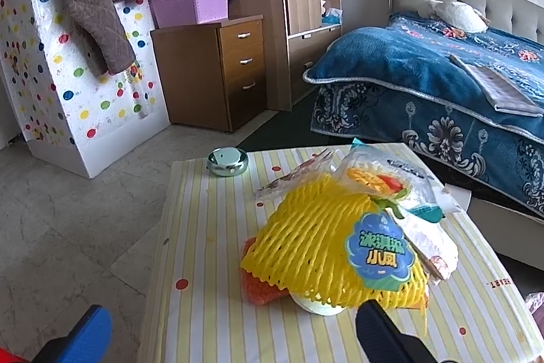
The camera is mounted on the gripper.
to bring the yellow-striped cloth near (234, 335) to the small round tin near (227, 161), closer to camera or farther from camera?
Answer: farther
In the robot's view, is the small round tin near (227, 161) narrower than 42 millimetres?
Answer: no
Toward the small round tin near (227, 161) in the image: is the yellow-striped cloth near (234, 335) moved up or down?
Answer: up
